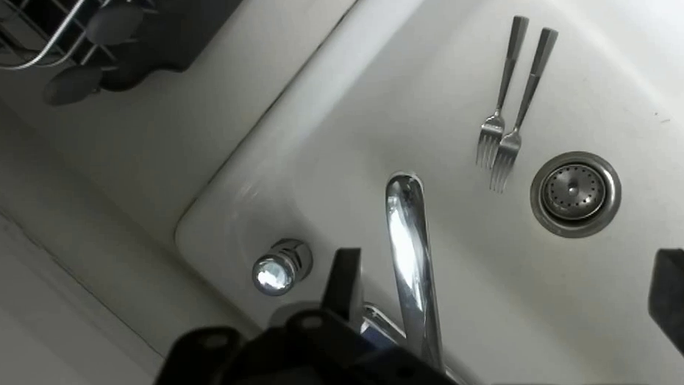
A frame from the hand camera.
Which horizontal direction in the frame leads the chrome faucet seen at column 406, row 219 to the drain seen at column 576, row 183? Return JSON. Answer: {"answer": "right"}
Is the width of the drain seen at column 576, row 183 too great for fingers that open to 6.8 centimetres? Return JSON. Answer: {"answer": true}
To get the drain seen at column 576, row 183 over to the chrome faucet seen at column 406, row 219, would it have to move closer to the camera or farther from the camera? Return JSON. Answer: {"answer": "closer"}
